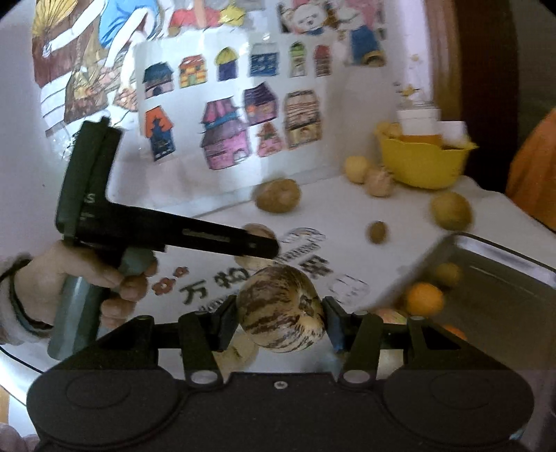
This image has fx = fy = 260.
### Thinking about their actual sizes, which is smaller, the brown-striped round fruit at 280,313 or the sticker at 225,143?
the brown-striped round fruit

### Is the width of the brownish fruit at 277,196 greater than 0.098 m?
no

### Keeping the sticker where it is, which way must the yellow bowl at 423,165 be moved to reach it, right or left?
left

### If the brownish fruit at 277,196 stays put, which way does the yellow bowl at 423,165 go to reach it, right or left?
left

### Toward the brown-striped round fruit at 280,313, how far does the yellow bowl at 423,165 need to go in each camera direction: left/right, up/down, forward/back? A rough figure will do.
0.25 m left, 0.16 m down and 0.28 m back

### The brown-striped round fruit at 280,313 is fixed in place. Closer to the camera or farther from it: which way does the brownish fruit at 277,196 have to go to reach it?
closer

